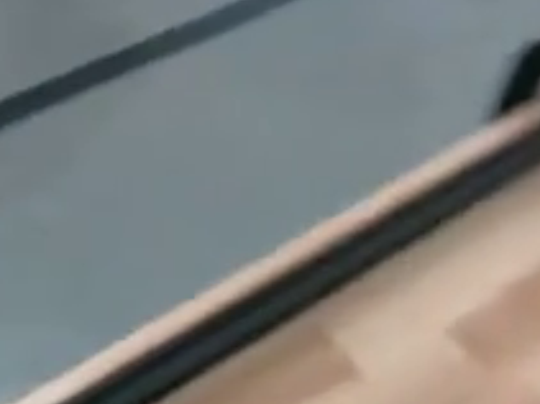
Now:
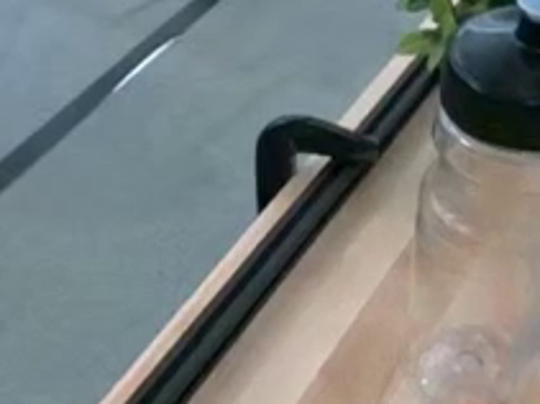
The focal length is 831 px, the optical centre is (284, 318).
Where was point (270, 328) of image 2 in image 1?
[473, 230]
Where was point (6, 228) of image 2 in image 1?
[203, 74]
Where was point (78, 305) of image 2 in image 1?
[245, 169]
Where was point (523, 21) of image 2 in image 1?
out of view
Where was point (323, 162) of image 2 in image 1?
out of view
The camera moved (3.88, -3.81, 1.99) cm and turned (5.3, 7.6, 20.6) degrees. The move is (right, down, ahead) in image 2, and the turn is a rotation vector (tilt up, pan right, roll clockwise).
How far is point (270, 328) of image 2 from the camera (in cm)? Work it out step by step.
In image 1: (473, 230)
Lens distortion: small
Corrected for the turn = (473, 230) rotated by (-5.3, -7.6, -20.6) degrees = (333, 267)
Disparity in x = 333 - 270 = 63 px
Pixels from centre = 333 - 284 = 49 px
Depth = (focal length * move right - pixels from centre * move ahead) / disparity = (831 * 3.88 - 49 * 1.99) / 63 = (3224.28 - 97.51) / 63 = 3126.77 / 63 = 49.6 cm
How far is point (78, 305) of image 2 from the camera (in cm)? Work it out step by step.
In image 1: (245, 169)
Lens distortion: small
Corrected for the turn = (245, 169) rotated by (-5.3, -7.6, -20.6) degrees = (100, 287)
Disparity in x = 100 - 78 = 22 px
Pixels from centre = 100 - 284 = -184 px
Depth = (focal length * move right - pixels from centre * move ahead) / disparity = (831 * 3.88 - (-184) * 1.99) / 22 = (3224.28 - (-366.16)) / 22 = 3590.44 / 22 = 163.2 cm
